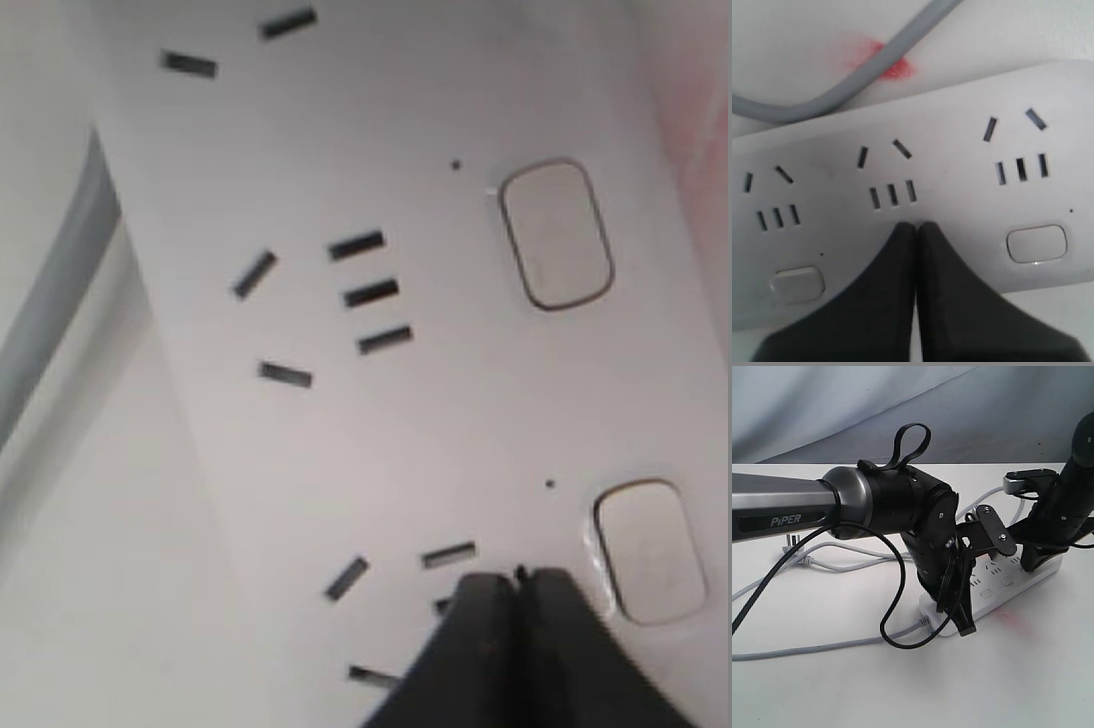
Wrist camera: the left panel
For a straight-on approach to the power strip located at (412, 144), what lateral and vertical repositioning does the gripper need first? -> That's 1.3 cm left and 6.2 cm up.
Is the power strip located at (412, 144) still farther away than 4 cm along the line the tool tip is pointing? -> Nope.
